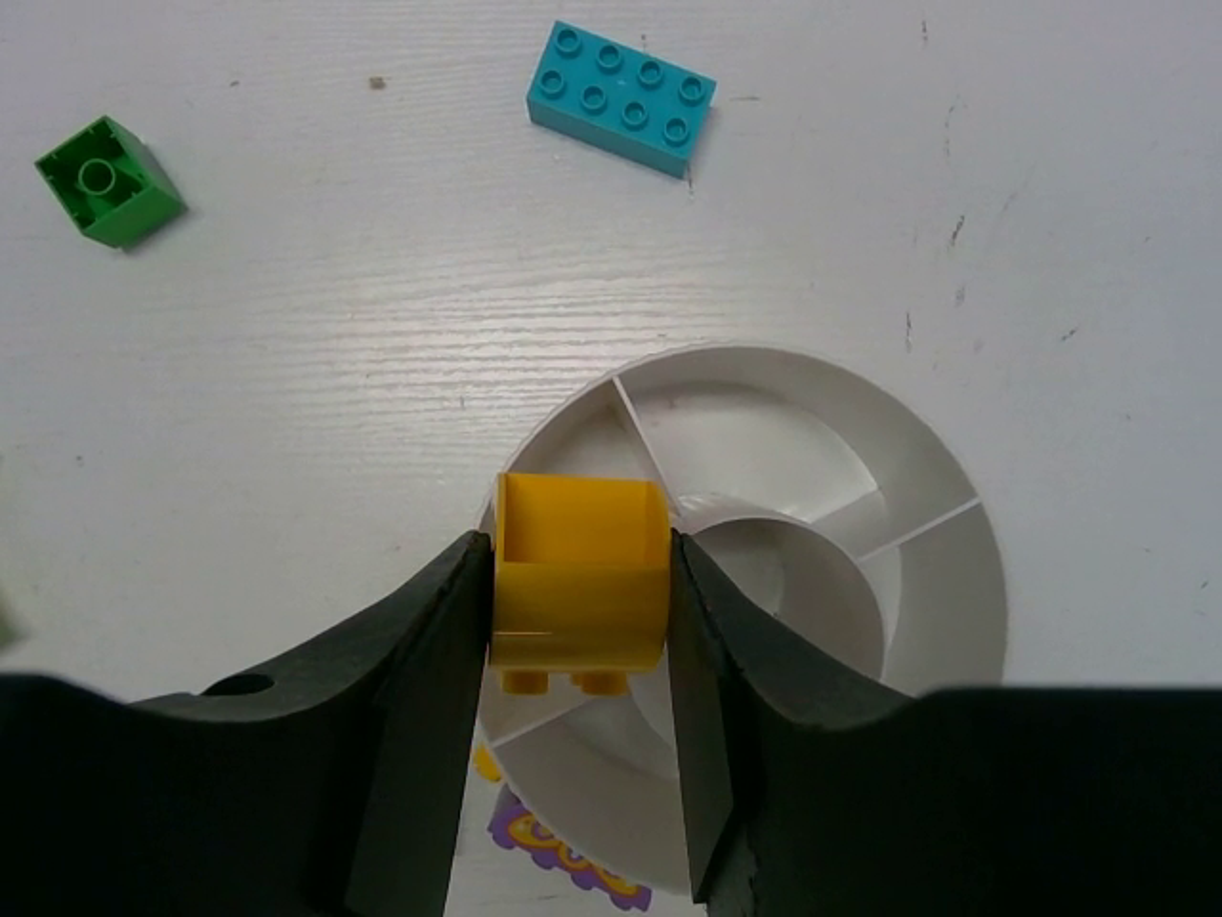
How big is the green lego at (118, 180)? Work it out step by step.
Actual size ≈ 3.6 cm
Opposite edges: (69, 215), (152, 157)
Apparent size = √((152 − 69)² + (215 − 157)²) = 101 px
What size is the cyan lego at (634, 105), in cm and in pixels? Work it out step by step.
Actual size ≈ 6.2 cm
Opposite edges: (539, 68), (699, 130)
Apparent size = √((699 − 539)² + (130 − 68)²) = 172 px
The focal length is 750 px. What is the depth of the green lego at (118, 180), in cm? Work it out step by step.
Distance from the camera = focal length × actual size ÷ apparent size = 750 × 3.6 ÷ 101 = 26.7 cm
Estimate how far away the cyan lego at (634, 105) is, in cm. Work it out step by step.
Distance from the camera = focal length × actual size ÷ apparent size = 750 × 6.2 ÷ 172 = 27.0 cm
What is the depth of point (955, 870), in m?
0.033
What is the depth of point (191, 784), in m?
0.046
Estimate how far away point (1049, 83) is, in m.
0.292
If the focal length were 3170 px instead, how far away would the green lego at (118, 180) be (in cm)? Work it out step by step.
Distance from the camera = focal length × actual size ÷ apparent size = 3170 × 3.6 ÷ 101 = 113.0 cm
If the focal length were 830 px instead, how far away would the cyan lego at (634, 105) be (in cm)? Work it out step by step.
Distance from the camera = focal length × actual size ÷ apparent size = 830 × 6.2 ÷ 172 = 29.9 cm
